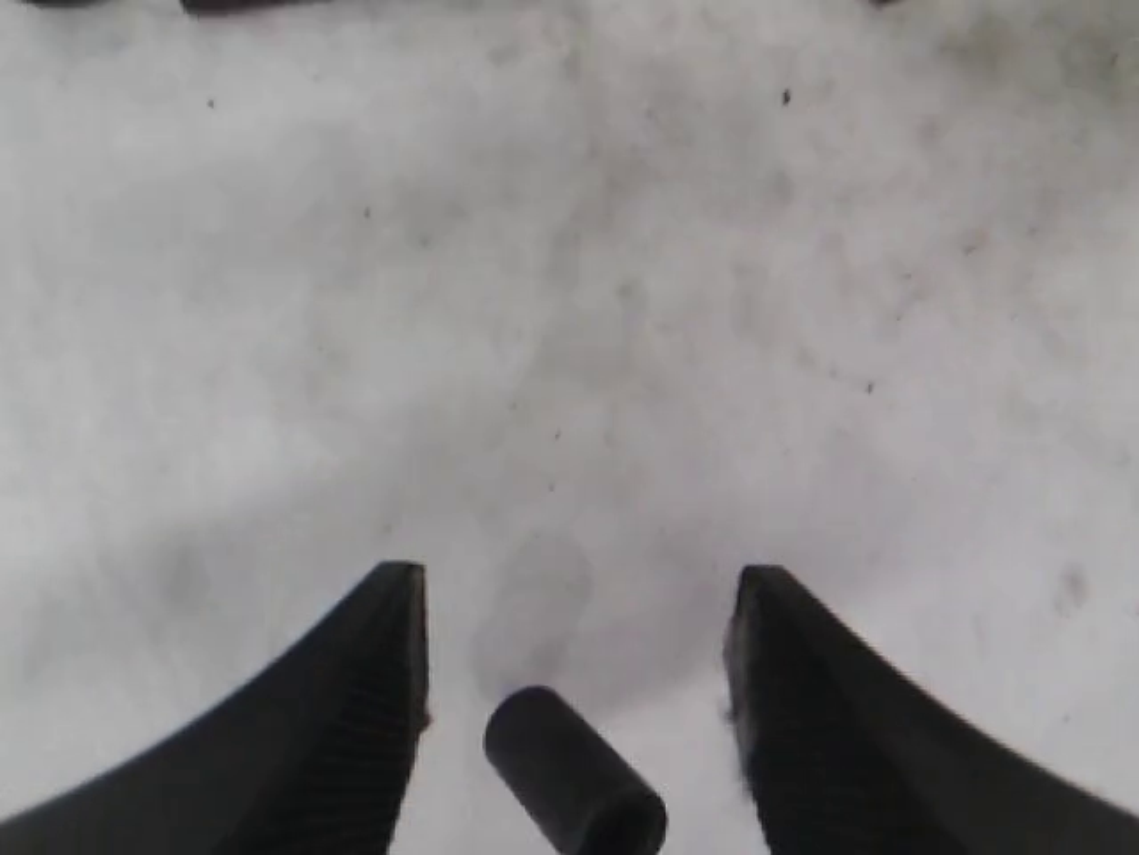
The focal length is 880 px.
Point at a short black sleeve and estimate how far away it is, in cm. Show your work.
Location: (573, 795)
Opposite edges: (535, 822), (611, 747)
Apparent size = √((611 - 535)² + (822 - 747)²) = 107 px
Real size ≈ 1.8 cm
Depth = focal length · real size / apparent size = 880 · 1.8 / 107 = 14.8 cm
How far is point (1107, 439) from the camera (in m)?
0.21
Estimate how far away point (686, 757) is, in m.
0.18
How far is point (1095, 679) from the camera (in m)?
0.21
